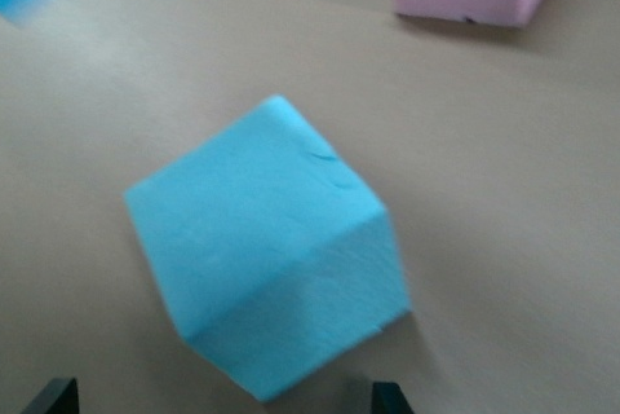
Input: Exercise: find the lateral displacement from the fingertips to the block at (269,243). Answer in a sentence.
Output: To line the gripper up with the block at (269,243), it needs to move 1.2 cm to the right.
